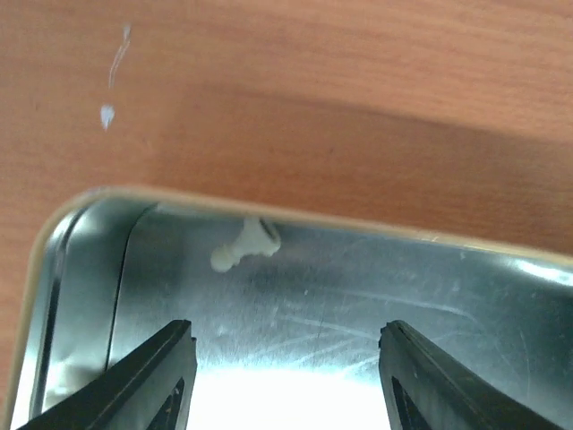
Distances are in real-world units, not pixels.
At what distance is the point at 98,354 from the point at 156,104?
0.094 metres

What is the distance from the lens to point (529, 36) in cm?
13.6

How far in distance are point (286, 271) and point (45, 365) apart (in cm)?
7.8

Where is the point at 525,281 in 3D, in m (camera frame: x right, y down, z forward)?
(0.094, 0.025, 0.134)

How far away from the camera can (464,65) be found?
136 millimetres

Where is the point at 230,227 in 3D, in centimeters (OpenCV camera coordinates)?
(-2.0, 0.4, 13.2)

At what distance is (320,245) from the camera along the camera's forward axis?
0.134 meters

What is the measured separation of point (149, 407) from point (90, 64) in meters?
0.126

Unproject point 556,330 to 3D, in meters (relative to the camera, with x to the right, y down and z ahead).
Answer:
(0.106, 0.044, 0.134)

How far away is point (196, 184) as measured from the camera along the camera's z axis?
134 mm

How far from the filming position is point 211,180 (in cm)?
13.4

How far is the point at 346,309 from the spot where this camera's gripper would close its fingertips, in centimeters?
4.4

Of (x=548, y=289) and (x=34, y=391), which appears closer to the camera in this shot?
(x=34, y=391)

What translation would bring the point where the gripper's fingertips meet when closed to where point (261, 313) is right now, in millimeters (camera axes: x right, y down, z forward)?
(-10, 2, 37)

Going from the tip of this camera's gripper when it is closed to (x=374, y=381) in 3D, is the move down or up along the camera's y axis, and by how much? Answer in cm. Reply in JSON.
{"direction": "down", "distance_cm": 2.8}

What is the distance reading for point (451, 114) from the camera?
0.135 meters

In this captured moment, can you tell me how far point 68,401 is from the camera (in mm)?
57

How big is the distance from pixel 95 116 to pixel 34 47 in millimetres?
35

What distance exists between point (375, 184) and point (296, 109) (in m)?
0.042

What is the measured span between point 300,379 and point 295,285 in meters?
0.036

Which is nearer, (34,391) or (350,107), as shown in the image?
(34,391)

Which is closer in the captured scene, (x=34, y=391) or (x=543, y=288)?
(x=34, y=391)

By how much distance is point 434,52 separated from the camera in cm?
13.5

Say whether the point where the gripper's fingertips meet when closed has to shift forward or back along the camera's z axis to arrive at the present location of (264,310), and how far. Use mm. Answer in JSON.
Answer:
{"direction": "forward", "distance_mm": 37}

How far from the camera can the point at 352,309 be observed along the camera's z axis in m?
0.133
